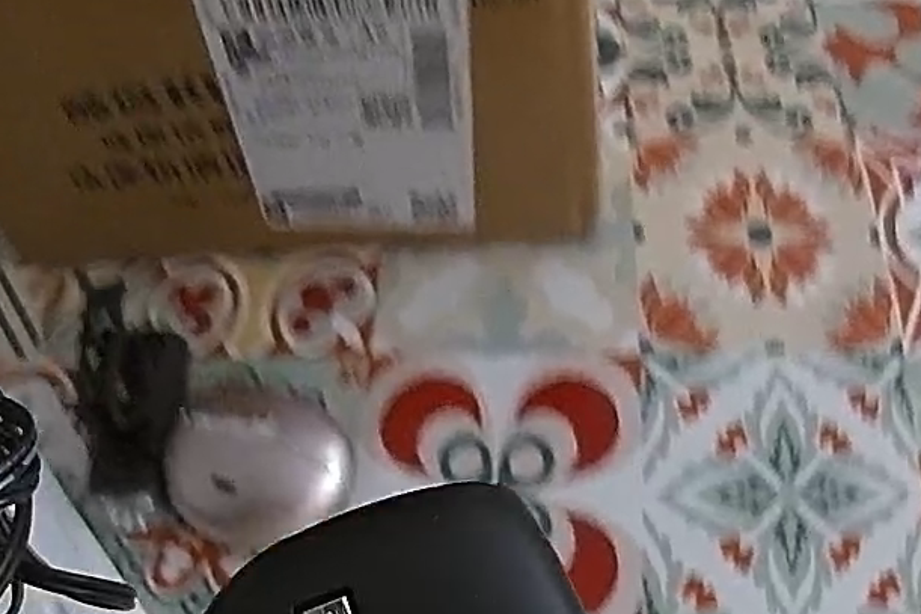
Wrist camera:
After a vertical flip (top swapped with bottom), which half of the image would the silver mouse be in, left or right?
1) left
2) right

1) left

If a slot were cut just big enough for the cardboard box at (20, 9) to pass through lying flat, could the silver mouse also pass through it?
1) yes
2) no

1) yes

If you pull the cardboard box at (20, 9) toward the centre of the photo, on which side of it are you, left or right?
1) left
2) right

2) right

